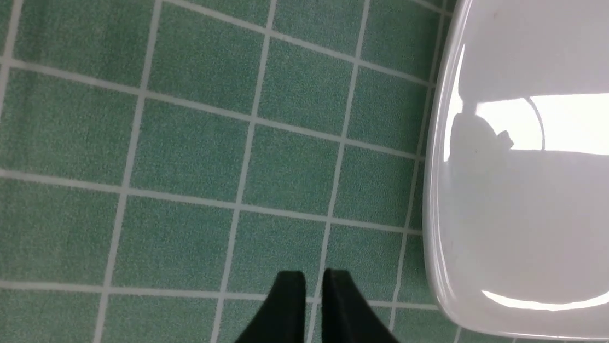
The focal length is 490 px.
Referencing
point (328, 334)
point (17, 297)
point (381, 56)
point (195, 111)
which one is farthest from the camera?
point (381, 56)

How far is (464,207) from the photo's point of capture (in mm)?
273

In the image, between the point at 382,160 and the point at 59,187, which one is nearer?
the point at 59,187

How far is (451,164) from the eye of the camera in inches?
10.46

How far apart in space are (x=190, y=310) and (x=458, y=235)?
14.8 centimetres

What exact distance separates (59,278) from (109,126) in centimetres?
6.2

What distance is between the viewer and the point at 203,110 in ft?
0.70

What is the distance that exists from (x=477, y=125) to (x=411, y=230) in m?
0.07

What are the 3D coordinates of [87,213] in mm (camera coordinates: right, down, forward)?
(-85, 17, 194)

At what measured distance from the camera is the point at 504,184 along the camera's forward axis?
28.6 centimetres

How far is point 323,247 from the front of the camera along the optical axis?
245 mm

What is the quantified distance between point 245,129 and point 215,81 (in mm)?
25

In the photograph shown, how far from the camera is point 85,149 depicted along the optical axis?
0.19 m

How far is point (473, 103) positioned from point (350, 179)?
0.08m

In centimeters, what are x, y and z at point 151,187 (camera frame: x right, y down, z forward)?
(-6.4, 0.7, 20.5)

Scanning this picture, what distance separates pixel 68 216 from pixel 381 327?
14.7 cm

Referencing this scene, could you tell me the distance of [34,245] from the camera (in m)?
0.18

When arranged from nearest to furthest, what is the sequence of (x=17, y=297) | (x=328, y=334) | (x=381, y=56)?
(x=328, y=334) < (x=17, y=297) < (x=381, y=56)

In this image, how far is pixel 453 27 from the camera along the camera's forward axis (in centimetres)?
25.3

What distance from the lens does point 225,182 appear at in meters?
0.22

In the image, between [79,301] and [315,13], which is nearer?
[79,301]

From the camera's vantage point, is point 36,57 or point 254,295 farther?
point 254,295

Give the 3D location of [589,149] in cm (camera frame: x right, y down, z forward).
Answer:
(18.2, -1.4, 32.1)
